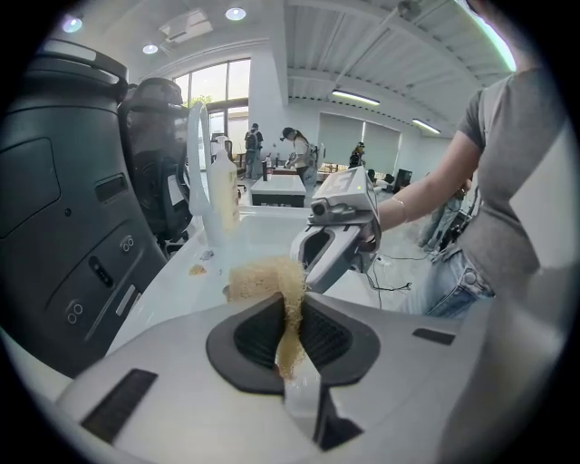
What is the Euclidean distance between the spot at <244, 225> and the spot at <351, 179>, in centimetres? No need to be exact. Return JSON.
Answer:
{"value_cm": 43}
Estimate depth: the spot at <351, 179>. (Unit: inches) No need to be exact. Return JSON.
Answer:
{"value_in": 7}
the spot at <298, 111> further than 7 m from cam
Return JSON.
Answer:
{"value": false}
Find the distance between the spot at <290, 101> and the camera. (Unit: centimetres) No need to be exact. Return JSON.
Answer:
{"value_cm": 333}
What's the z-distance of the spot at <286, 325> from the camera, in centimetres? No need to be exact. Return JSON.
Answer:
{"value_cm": 10}
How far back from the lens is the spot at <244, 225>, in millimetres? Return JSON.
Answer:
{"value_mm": 512}
